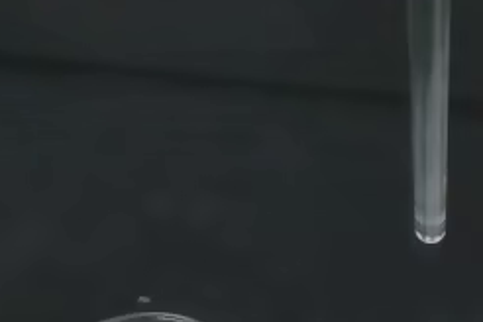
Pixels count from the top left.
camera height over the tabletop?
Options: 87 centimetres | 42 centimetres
42 centimetres
